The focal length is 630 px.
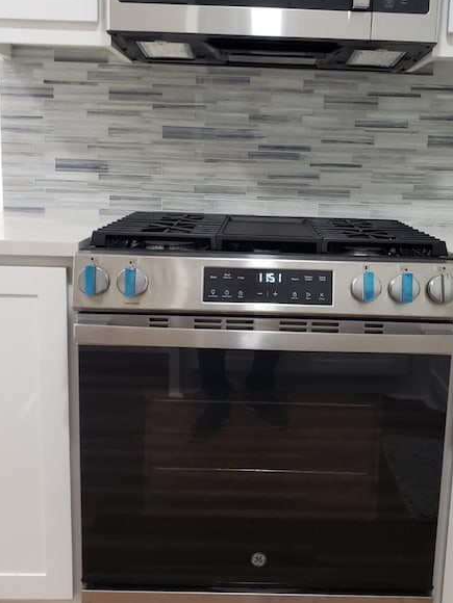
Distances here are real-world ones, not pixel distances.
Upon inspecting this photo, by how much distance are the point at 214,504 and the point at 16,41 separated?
3.60ft

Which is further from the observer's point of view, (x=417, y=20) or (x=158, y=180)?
(x=158, y=180)

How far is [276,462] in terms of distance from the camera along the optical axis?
1322mm

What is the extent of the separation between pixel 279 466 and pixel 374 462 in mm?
196

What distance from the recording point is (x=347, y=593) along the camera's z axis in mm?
1374

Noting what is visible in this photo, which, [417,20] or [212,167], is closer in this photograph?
[417,20]

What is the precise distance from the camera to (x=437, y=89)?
1654mm

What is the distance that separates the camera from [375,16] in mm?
1298

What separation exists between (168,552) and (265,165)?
0.99 metres

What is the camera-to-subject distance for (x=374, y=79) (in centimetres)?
166

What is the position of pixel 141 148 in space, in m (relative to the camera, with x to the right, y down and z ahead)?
(-0.23, -0.42, 1.72)

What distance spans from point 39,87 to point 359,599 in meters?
1.49

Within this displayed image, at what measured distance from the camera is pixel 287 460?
1.32 meters

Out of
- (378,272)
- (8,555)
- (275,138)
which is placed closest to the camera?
(378,272)

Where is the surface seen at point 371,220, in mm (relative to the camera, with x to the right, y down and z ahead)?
(383, -214, 1644)

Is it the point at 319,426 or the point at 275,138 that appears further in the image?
the point at 275,138

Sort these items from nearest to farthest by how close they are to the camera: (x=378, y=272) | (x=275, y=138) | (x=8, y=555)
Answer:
(x=378, y=272)
(x=8, y=555)
(x=275, y=138)

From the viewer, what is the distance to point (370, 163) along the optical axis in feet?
5.58

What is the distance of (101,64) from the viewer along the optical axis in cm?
168

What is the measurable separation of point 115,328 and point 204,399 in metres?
0.23

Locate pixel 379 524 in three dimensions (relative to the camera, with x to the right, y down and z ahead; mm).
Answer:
(323, 469, 1337)

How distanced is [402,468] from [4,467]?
844mm

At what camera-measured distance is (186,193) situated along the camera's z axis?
5.70 ft
